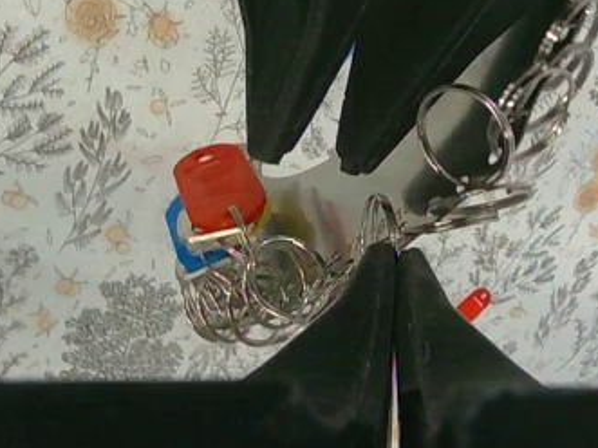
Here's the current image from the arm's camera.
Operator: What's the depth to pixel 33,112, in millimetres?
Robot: Approximately 426 millimetres.
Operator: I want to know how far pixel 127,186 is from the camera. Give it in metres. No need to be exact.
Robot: Approximately 0.46 metres.
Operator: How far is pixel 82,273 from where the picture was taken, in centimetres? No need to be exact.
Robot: Approximately 48 centimetres.
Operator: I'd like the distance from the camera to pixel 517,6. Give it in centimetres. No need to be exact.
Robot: Approximately 13 centimetres.
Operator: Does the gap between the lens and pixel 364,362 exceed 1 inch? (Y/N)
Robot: Y.
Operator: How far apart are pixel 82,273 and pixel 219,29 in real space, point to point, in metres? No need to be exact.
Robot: Approximately 0.18 metres.
